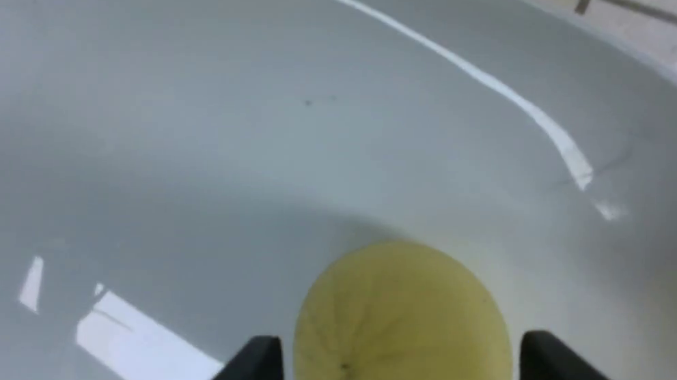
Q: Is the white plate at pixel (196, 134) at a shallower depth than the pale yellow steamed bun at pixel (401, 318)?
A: no
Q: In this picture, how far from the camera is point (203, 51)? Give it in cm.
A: roughly 19.6 centimeters
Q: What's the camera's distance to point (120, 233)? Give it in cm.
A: roughly 21.2 centimeters
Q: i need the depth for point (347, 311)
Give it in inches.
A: roughly 5.6 inches
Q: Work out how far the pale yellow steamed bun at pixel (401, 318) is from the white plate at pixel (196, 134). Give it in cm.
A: roughly 9.7 centimeters
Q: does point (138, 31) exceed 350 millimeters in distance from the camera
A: no
